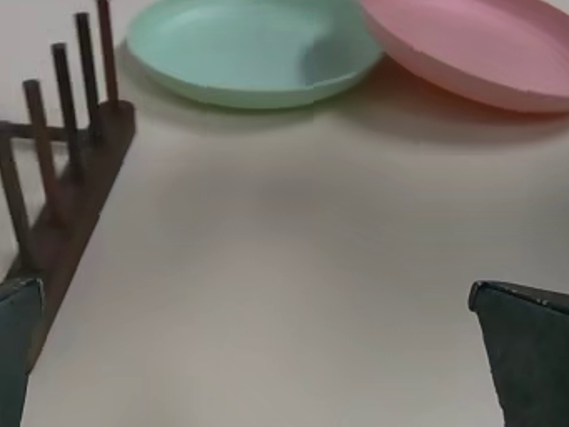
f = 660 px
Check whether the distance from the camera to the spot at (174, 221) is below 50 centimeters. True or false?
true
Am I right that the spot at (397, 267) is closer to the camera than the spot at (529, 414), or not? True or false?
false
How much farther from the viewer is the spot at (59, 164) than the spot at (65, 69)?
8.2 centimeters
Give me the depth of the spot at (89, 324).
28.5 centimeters
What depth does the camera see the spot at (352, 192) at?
37.7 centimeters
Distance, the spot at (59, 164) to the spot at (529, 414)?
33.2 centimeters
